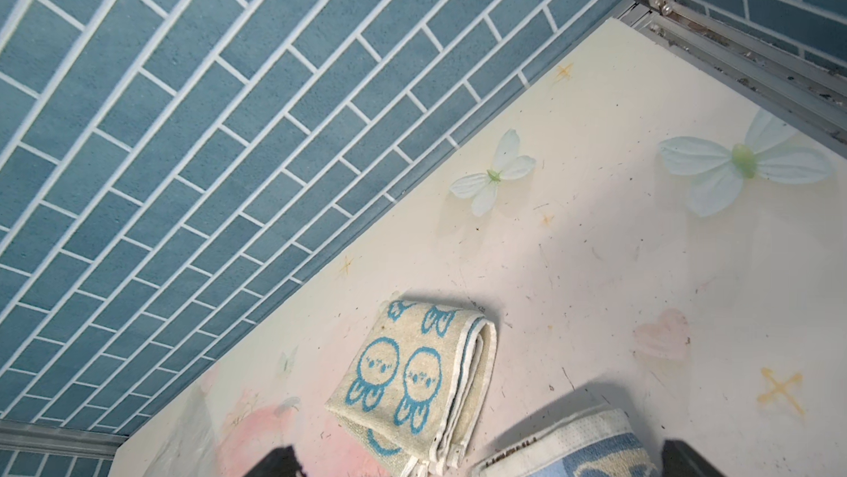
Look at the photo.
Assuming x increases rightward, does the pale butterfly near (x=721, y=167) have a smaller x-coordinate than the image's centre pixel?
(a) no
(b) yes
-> (a) no
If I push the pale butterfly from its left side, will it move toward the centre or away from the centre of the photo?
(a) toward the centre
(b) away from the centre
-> (b) away from the centre
